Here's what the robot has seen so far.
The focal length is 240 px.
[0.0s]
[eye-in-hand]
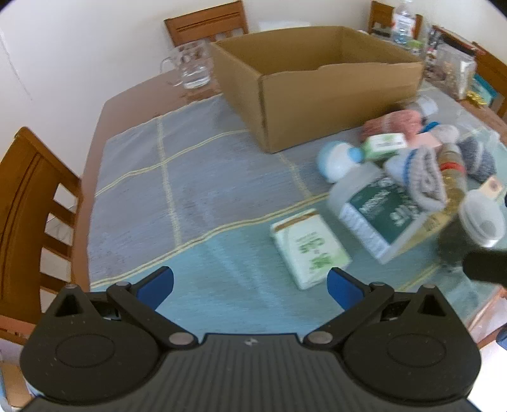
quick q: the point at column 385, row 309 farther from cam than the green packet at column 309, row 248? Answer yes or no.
No
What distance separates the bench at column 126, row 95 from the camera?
Around 50.9 centimeters
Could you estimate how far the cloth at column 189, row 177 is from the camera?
Around 27.6 centimeters
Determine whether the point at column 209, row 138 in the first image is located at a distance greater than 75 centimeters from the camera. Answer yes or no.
No
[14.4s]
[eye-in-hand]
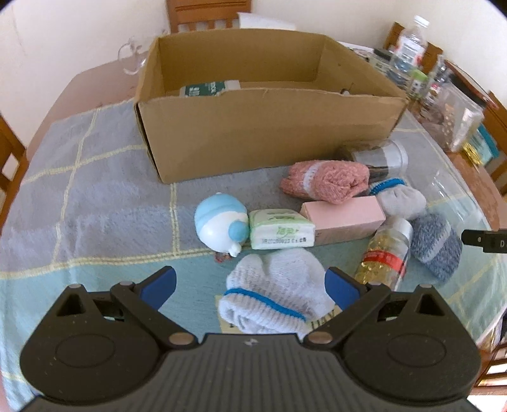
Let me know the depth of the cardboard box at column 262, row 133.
Around 20.6 centimeters
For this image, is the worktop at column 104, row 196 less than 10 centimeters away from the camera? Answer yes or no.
No
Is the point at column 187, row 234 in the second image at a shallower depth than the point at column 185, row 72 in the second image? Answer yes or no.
Yes
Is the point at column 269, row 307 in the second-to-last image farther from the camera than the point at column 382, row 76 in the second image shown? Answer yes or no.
No
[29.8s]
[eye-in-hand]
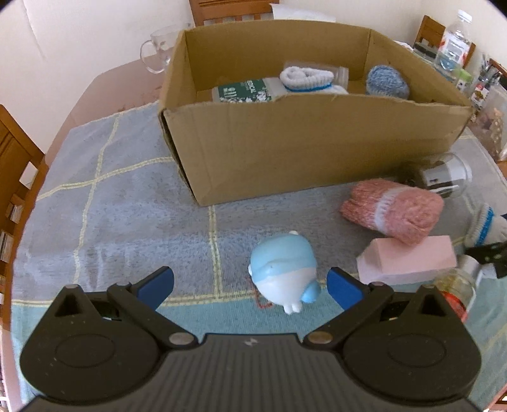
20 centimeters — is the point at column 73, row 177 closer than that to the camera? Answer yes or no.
No
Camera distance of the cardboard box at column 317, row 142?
Around 15.5 centimeters
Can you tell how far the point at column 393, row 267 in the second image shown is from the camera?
Around 15.9 centimeters
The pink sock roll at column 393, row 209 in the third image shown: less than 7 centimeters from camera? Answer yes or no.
No
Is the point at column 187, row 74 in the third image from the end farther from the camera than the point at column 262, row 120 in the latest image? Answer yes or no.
Yes
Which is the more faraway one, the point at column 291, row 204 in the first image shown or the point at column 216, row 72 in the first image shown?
The point at column 216, row 72 in the first image shown
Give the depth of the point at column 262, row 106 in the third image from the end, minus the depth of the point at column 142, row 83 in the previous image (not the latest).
5.9 centimeters
